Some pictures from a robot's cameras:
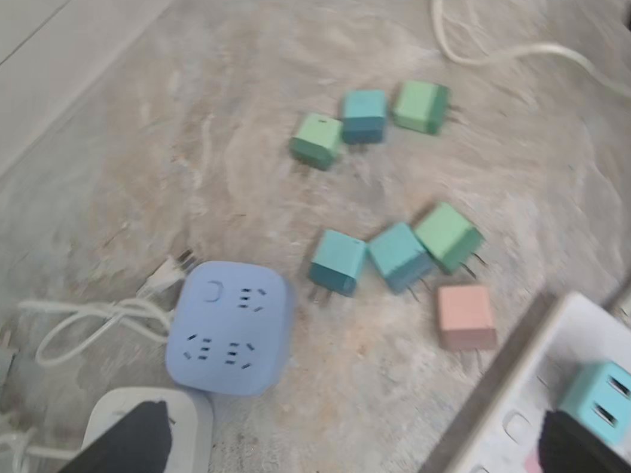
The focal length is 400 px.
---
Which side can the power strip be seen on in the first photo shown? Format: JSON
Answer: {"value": "right"}
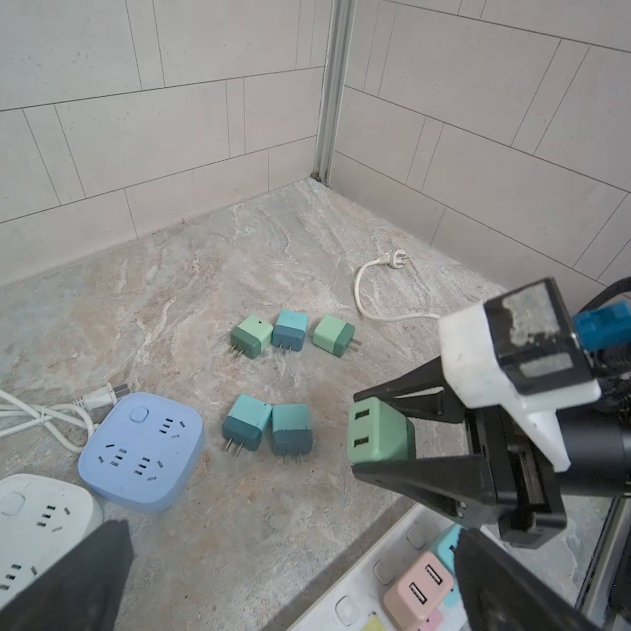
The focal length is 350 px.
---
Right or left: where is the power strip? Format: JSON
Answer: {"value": "left"}
